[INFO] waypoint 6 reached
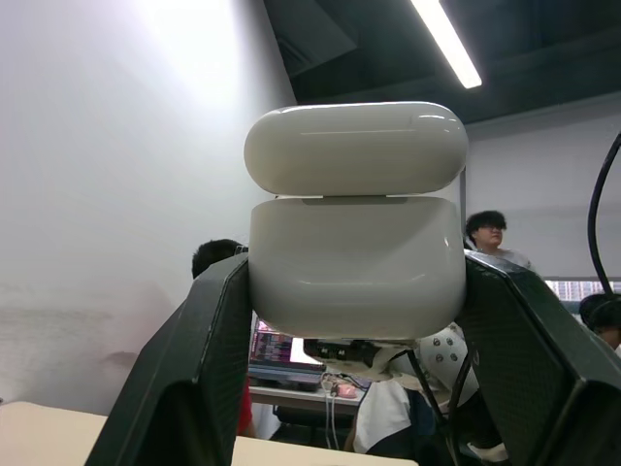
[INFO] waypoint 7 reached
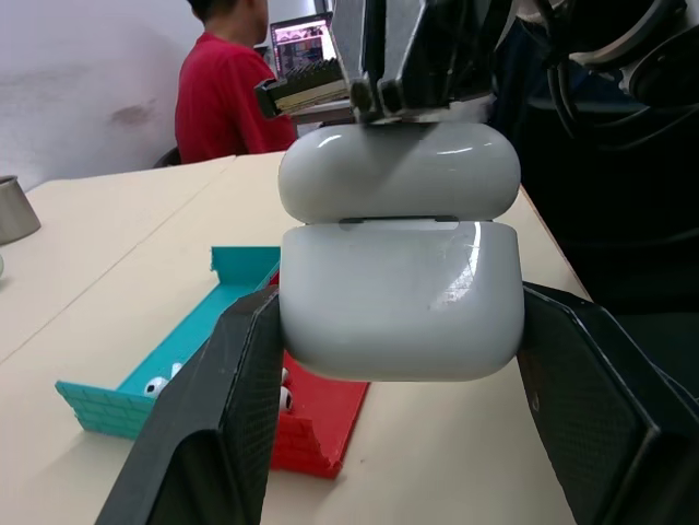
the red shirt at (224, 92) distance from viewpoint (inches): 36.3
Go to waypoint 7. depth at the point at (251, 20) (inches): 40.2
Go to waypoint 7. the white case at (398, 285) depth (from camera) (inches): 3.3
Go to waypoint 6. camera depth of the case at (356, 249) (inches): 3.6
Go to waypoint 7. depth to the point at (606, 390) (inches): 2.4
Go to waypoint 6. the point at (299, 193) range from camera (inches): 3.7
